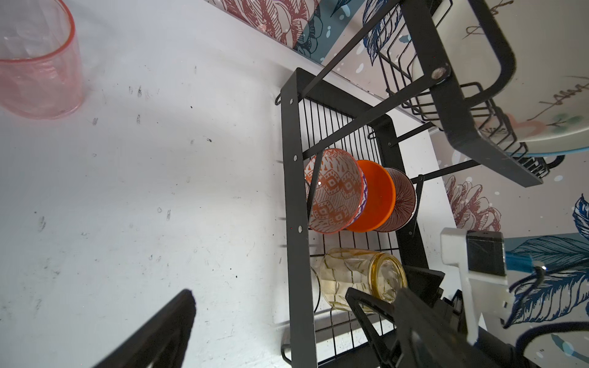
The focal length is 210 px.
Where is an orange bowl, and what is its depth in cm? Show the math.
Location: (377, 212)
Edges: (368, 230), (379, 164)
Span in the image = sqrt((379 - 368)^2 + (230 - 164)^2) = 67 px
Actual span: about 9.9 cm
Distance from the camera = focal length * actual span / span in the image = 210 * 9.9 / 67 = 31.0 cm
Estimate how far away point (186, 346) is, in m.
0.088
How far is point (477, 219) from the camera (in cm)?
68.6
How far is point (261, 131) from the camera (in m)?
0.354
